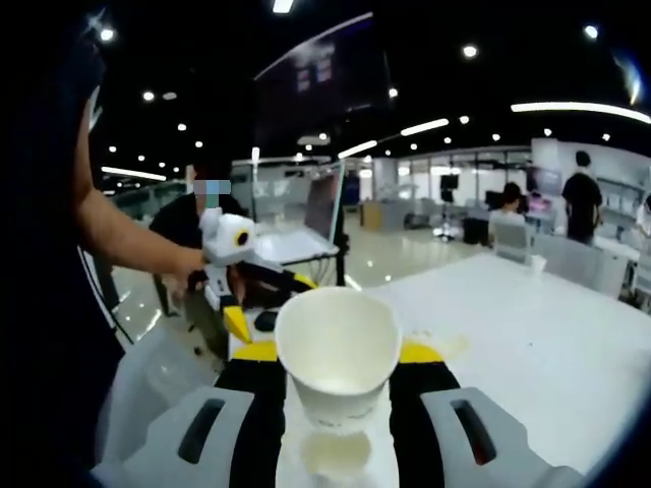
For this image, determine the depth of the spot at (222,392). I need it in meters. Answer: 0.059 meters
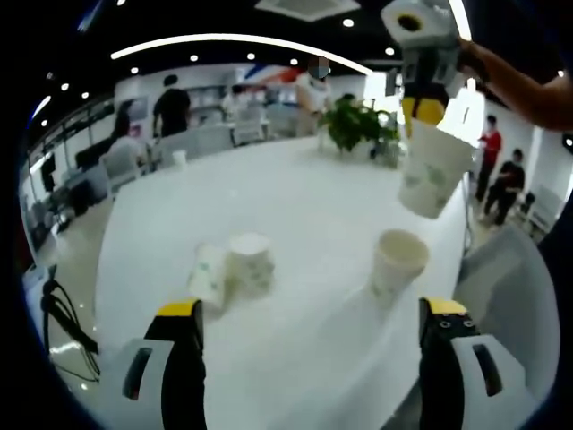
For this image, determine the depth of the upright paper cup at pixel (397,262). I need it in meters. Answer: 0.202 meters
